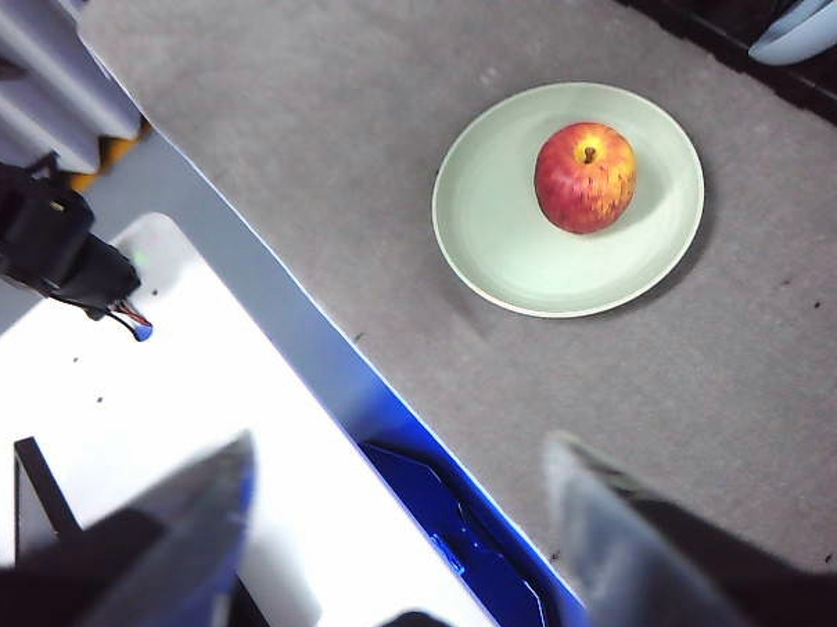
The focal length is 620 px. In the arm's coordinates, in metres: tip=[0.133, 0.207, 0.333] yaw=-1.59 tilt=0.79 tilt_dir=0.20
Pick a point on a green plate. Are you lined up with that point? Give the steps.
Green plate: pixel (536, 269)
Going straight down, the gripper lands at: (522, 571)
Error right in the picture: about 0.040 m
Error up in the picture: about 0.203 m
Picture right, in the arm's axes = (cos(yaw), sin(yaw)) = (cos(-1.59), sin(-1.59)) = (-0.019, -1.000)
Picture up, in the arm's axes = (-sin(yaw), cos(yaw)) = (1.000, -0.019)
Move = error right * picture right + error up * picture up = 0.040 * (-0.019, -1.000) + 0.203 * (1.000, -0.019) = (0.202, -0.044) m
New position = tip + move = (0.133, 0.207) + (0.202, -0.044) = (0.335, 0.163) m
Distance to move = sqrt(0.202^2 + (-0.044)^2) = 0.207 m
Lined up (within 0.02 m)? 0.207 >= 0.02, so no
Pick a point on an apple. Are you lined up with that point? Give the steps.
Apple: pixel (585, 165)
Going straight down, the gripper lands at: (522, 571)
Error right in the picture: about 0.075 m
Error up in the picture: about 0.242 m
Picture right, in the arm's axes = (cos(yaw), sin(yaw)) = (cos(-1.59), sin(-1.59)) = (-0.019, -1.000)
Picture up, in the arm's axes = (-sin(yaw), cos(yaw)) = (1.000, -0.019)
Move = error right * picture right + error up * picture up = 0.075 * (-0.019, -1.000) + 0.242 * (1.000, -0.019) = (0.241, -0.080) m
New position = tip + move = (0.133, 0.207) + (0.241, -0.080) = (0.374, 0.127) m
Distance to move = sqrt(0.241^2 + (-0.080)^2) = 0.254 m
Lined up (within 0.02 m)? 0.254 >= 0.02, so no
